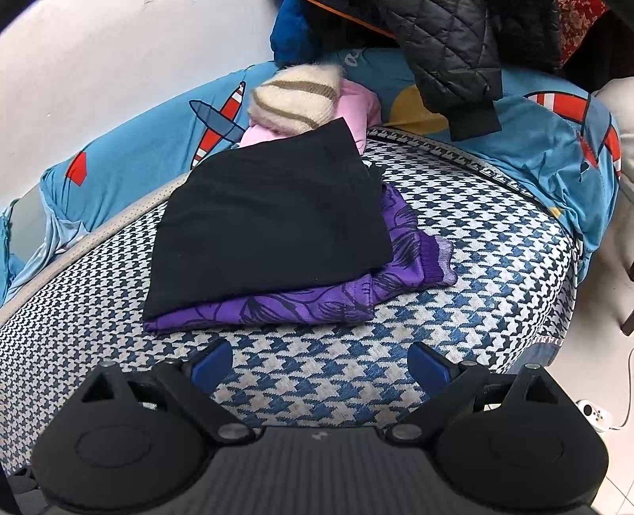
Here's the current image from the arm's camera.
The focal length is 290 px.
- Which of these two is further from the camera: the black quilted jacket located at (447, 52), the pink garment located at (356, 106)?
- The pink garment.
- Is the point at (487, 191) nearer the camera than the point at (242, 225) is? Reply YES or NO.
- NO.
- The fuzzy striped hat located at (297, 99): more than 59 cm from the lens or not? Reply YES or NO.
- NO.
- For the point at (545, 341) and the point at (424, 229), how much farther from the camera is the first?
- About 9 cm.
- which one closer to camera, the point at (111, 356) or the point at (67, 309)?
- The point at (111, 356).
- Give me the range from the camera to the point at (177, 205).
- About 32 cm.
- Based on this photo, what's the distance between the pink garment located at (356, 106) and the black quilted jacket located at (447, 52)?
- About 24 cm.
